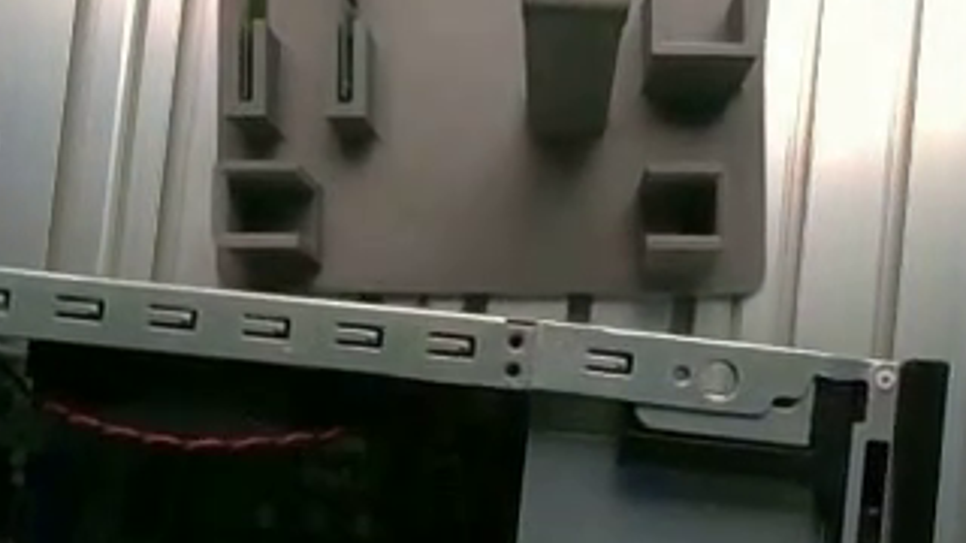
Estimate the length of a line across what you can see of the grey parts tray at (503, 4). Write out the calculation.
Physical size ≈ 20.3 cm
Edges: (221, 4), (762, 4)
Size in the image = 762 - 221 = 541 px
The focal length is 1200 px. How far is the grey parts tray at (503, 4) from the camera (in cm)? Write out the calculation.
Distance from the camera = focal length × physical size / size in the image = 1200 × 20.3 / 541 = 45.0 cm
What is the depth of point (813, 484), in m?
0.301
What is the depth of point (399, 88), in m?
0.452
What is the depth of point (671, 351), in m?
0.288
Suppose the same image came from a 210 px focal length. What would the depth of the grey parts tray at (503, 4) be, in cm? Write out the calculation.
Distance from the camera = focal length × physical size / size in the image = 210 × 20.3 / 541 = 7.9 cm
